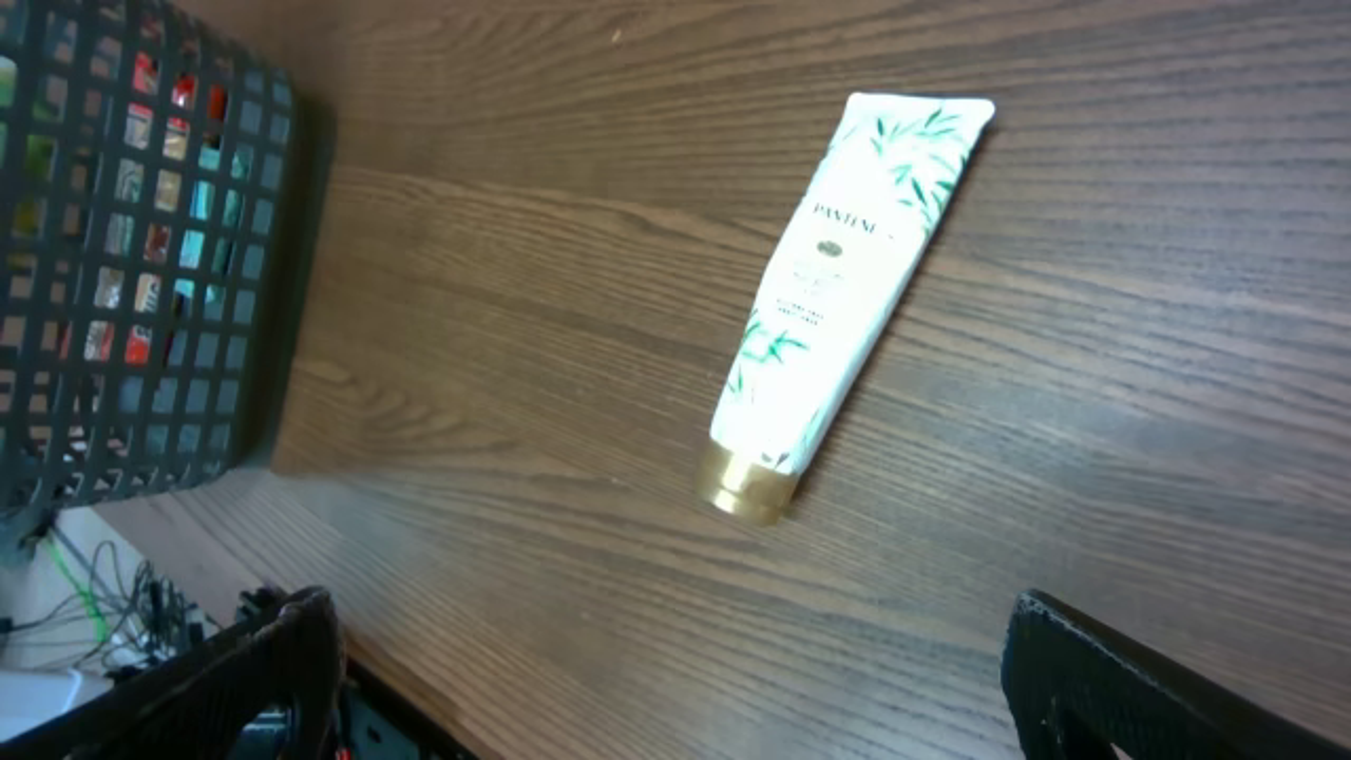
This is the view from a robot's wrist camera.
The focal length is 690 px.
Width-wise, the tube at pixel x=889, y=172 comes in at 6 cm.
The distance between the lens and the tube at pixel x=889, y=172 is 31 cm.
